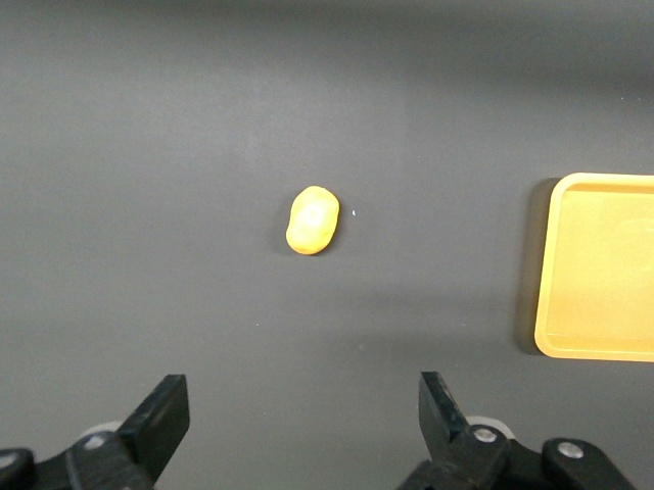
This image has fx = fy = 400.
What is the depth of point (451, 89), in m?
0.544
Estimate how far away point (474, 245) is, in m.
0.572
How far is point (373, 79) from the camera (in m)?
0.544
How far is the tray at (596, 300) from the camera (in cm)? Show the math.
Physical span ≈ 26.1 cm
Edge pixels: (593, 359), (600, 174)
Apparent span = √((600 − 593)² + (359 − 174)²) = 185 px
Depth = focal length × physical span / apparent span = 400 × 26.1 / 185 = 56.4 cm
